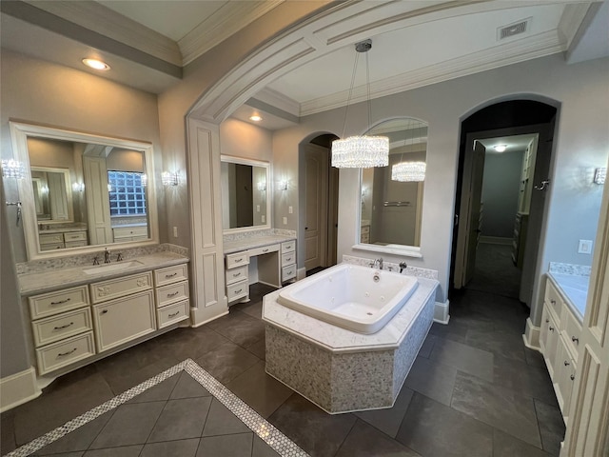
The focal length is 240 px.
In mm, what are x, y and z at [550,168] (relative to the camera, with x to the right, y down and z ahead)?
(2390, -587, 2354)

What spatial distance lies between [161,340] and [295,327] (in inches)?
66.7

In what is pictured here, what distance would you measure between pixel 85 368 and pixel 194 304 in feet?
3.34

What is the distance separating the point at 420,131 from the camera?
10.00 ft

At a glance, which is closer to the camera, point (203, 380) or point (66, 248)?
point (203, 380)

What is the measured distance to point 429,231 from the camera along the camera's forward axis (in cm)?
291

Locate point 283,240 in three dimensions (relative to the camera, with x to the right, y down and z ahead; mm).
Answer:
(-348, 193, 3938)

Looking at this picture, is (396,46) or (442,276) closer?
(396,46)

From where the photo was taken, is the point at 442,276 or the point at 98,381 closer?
the point at 98,381

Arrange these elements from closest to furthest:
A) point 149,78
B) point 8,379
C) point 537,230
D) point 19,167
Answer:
1. point 8,379
2. point 19,167
3. point 149,78
4. point 537,230

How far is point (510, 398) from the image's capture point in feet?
5.97

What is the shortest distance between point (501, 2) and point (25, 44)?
3352 millimetres

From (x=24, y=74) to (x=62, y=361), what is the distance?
243 centimetres

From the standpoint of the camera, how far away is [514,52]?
2.27 meters

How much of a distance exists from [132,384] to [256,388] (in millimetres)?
1016

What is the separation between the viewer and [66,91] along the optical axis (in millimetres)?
2277

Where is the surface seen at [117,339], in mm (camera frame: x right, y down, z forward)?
(-1778, 1054, 2303)

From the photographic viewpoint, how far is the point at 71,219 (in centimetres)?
243

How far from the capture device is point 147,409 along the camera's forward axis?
1.74m

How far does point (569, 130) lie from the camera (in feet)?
7.06

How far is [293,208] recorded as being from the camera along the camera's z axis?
4.11 metres

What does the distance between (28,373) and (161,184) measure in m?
2.03

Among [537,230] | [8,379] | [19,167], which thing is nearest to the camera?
[8,379]
